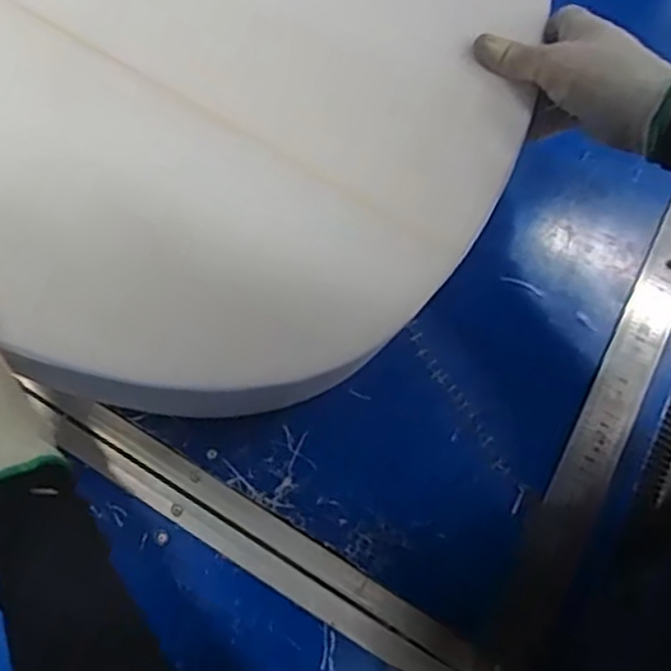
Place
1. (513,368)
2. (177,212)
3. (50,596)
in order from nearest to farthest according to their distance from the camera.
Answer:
(50,596) < (177,212) < (513,368)

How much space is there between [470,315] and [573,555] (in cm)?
18.5

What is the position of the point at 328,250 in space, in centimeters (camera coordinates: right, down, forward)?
(-1.0, -6.1, 50.9)

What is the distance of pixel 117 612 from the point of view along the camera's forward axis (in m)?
0.36

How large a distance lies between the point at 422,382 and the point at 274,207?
0.18m

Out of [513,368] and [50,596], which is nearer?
[50,596]

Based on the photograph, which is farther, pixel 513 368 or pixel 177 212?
pixel 513 368

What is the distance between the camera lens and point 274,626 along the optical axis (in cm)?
51.5

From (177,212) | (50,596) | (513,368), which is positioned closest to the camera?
(50,596)

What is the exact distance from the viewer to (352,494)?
1.807 feet

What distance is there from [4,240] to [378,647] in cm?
38.1

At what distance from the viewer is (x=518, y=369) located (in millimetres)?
597

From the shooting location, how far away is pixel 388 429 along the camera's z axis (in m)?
0.57

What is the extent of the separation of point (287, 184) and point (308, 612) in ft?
0.98

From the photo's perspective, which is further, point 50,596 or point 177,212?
point 177,212

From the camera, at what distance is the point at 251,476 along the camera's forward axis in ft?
1.77

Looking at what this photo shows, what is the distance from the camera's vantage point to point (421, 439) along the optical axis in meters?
0.57

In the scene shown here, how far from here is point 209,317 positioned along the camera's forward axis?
50.2cm

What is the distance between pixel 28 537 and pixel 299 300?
240 millimetres

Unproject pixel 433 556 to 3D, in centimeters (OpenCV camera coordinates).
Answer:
(6.1, 15.5, 55.2)

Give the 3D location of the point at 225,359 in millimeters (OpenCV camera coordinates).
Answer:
(-82, 15, 503)

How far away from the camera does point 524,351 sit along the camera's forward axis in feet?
1.98

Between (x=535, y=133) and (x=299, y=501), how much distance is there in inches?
13.07
